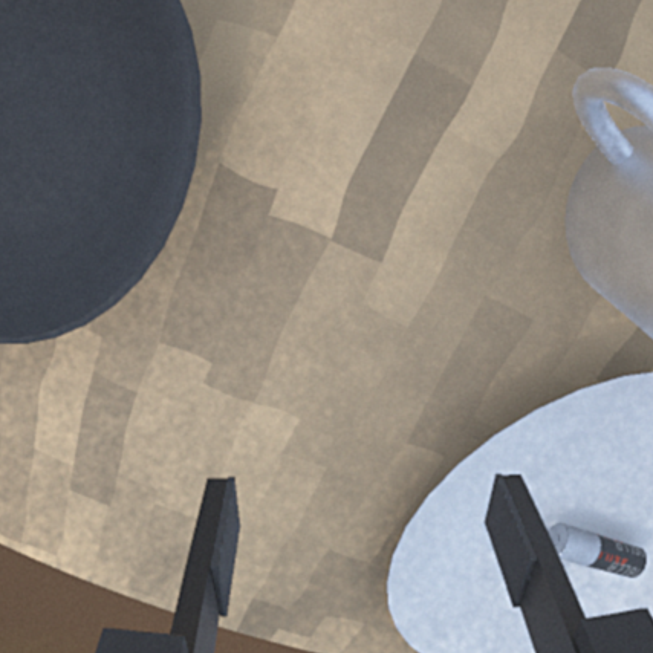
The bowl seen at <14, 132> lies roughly 181 millimeters from the fingertips.
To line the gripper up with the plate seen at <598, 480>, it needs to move 126 millimeters to the right.
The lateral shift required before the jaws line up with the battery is 130 millimeters to the right.
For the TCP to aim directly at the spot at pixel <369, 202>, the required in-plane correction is 7 millimeters to the right and 59 millimeters up.
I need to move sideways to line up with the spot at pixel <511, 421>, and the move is 73 millimeters to the right.
